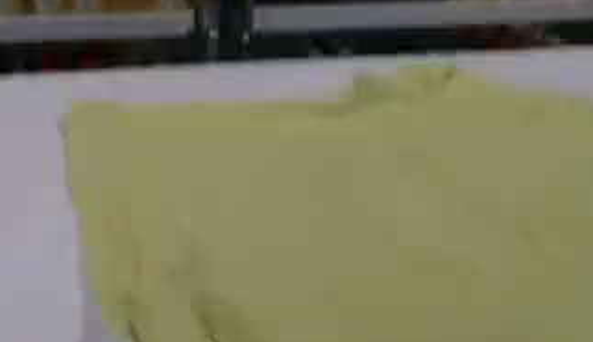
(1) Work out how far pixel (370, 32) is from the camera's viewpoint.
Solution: 146.8 cm, roughly.
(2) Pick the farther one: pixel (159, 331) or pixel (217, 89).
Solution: Probably pixel (217, 89).
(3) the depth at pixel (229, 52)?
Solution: 108.5 cm, roughly.
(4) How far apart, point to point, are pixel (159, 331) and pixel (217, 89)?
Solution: That's roughly 38.4 cm.
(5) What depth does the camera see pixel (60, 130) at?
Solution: Depth: 48.7 cm.
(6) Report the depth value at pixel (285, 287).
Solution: About 30.4 cm.
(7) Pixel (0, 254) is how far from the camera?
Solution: The depth is 33.1 cm.
